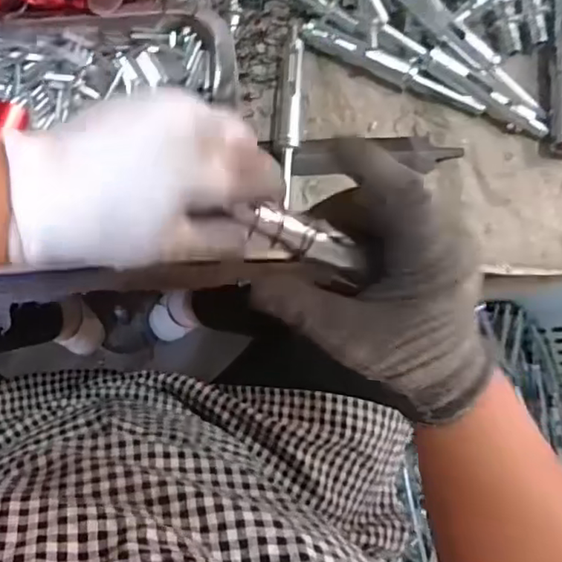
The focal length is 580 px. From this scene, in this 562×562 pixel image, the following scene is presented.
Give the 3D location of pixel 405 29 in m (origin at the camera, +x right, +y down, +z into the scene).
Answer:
(0.091, -0.197, 0.479)

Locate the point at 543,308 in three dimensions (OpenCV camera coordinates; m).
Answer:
(0.380, 0.040, 0.987)

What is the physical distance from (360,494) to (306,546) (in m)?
0.297

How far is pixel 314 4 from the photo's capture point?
457 mm

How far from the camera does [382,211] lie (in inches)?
11.46

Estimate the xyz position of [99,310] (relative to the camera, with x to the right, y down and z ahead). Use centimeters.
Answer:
(-31.6, 5.0, 96.3)

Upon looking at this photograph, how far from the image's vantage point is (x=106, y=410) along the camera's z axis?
476 millimetres

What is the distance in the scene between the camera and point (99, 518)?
0.886 ft

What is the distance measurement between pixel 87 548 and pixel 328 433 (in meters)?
0.320

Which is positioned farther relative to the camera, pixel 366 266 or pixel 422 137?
pixel 422 137

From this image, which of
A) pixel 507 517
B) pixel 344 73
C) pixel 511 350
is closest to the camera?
pixel 507 517

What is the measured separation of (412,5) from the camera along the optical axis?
45.9cm

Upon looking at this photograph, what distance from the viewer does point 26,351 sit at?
0.974m

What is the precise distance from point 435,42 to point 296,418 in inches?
13.24

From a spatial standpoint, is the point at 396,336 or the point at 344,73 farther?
the point at 344,73

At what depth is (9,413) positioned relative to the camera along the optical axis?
0.526 m

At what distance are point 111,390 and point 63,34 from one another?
329mm

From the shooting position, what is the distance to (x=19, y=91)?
1.294 feet

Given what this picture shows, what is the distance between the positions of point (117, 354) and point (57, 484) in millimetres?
683

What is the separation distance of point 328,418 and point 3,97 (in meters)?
0.390

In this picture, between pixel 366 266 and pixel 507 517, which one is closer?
pixel 366 266

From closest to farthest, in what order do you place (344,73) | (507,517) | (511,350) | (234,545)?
1. (234,545)
2. (507,517)
3. (344,73)
4. (511,350)

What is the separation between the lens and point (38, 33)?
39.9 centimetres
